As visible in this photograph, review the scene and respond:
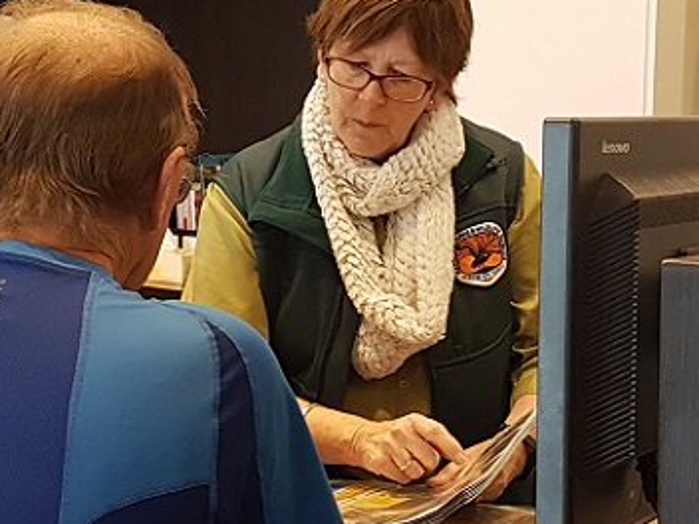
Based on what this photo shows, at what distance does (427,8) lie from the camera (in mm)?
2307

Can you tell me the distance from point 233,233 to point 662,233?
1.09 meters

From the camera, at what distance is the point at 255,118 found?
16.5ft

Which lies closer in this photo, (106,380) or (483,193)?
(106,380)

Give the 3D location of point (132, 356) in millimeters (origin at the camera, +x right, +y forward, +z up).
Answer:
(-176, 1332, -77)

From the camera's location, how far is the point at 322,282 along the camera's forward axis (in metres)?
2.38

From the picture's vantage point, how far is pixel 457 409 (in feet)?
7.97

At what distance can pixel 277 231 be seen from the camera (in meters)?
2.37

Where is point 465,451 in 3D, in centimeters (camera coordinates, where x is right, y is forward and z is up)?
(15, 206, -24)

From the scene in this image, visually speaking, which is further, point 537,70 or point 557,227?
point 537,70

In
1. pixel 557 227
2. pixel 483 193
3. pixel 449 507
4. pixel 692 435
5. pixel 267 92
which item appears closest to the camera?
pixel 692 435

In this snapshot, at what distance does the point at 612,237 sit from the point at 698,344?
9.5 inches

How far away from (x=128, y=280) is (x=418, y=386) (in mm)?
982

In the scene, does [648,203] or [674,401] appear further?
[648,203]

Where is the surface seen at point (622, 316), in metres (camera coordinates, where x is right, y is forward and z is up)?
(0.21, 1.28, -0.04)

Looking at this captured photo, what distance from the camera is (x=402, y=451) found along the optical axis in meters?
1.99

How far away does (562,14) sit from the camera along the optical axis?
341 cm

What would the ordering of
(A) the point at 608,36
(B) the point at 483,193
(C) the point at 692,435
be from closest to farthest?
(C) the point at 692,435
(B) the point at 483,193
(A) the point at 608,36

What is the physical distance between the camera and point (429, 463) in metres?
1.98

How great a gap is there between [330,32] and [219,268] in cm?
37

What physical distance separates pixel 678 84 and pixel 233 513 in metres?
2.17

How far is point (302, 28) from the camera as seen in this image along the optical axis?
192 inches

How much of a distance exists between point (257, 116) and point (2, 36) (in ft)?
11.7
